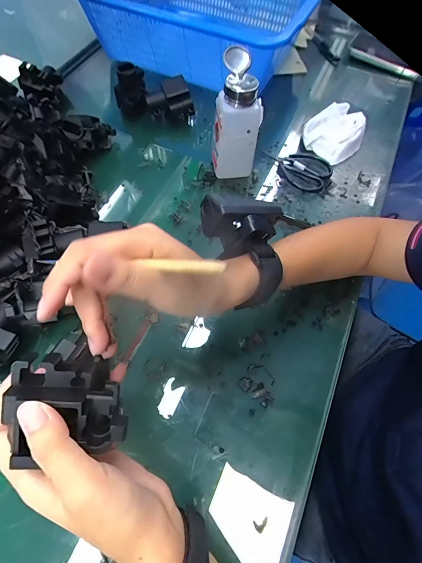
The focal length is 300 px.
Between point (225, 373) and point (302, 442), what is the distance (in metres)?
0.10

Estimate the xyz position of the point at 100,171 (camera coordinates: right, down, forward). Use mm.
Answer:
(-196, -194, 533)

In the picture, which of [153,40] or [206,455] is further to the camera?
[153,40]

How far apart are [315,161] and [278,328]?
284 millimetres

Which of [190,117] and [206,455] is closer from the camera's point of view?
[206,455]

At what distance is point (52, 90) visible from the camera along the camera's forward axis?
1.637 ft

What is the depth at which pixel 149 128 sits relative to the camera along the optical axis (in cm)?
54.0

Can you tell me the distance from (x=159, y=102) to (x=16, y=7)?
0.91 meters

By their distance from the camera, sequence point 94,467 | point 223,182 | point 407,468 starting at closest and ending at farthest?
point 94,467 → point 407,468 → point 223,182

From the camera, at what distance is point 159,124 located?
1.708 feet

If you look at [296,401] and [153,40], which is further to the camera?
[153,40]

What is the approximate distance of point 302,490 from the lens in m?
0.29

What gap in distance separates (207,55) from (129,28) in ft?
0.48

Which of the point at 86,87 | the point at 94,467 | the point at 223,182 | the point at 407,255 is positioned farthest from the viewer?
the point at 86,87

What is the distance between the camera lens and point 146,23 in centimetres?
48.3

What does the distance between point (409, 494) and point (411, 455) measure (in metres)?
0.03

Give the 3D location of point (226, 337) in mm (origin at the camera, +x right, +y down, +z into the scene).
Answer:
(18, 64, 346)

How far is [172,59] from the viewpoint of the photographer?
0.53m

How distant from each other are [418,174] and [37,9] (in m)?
1.22

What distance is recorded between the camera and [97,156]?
51.3 centimetres

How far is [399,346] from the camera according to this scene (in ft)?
1.70

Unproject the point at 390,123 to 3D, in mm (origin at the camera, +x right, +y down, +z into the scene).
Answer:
(318, -280, 537)

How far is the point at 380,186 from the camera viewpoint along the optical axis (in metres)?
0.45
